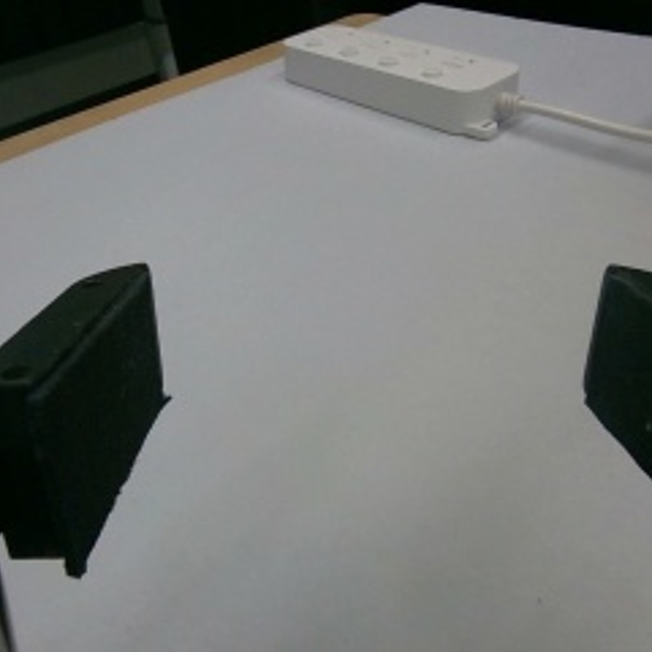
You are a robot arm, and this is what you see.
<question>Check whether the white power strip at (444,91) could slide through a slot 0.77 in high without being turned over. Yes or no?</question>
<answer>No.</answer>
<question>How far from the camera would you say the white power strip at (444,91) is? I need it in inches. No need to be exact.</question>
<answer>16 in.</answer>
